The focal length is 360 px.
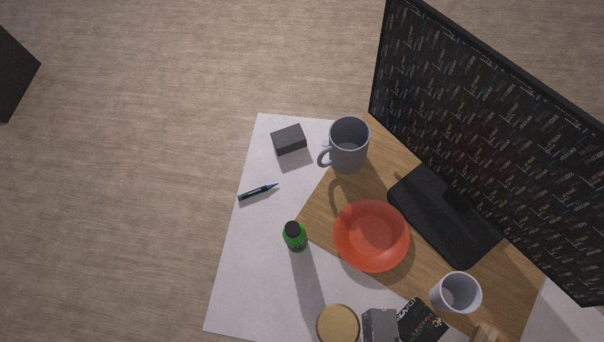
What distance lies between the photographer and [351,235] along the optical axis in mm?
750

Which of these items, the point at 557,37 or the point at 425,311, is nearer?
the point at 425,311

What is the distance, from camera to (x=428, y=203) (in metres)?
0.760

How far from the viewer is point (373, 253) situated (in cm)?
73.0

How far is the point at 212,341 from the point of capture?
50.14 inches

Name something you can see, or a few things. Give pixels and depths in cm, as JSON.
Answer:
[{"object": "box", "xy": [420, 327], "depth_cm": 64.6}, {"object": "monitor", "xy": [501, 157], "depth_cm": 52.8}, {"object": "block", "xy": [289, 139], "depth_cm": 82.6}]

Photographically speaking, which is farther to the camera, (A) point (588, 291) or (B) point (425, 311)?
(B) point (425, 311)

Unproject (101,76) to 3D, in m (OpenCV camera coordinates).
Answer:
(-1.053, -0.497, 1.852)

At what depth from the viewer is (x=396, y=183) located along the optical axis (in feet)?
2.573

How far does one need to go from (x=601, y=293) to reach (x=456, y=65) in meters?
0.396

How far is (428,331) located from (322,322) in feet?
0.665

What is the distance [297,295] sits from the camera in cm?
71.3

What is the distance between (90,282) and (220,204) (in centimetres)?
59.6

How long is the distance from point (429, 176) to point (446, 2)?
1476 mm

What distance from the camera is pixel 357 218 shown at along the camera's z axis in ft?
2.507

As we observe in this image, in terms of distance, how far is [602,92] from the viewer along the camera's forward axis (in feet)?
5.195

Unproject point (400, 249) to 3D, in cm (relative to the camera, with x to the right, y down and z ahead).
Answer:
(19.9, 15.9, 72.1)

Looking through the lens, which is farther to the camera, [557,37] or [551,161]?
[557,37]
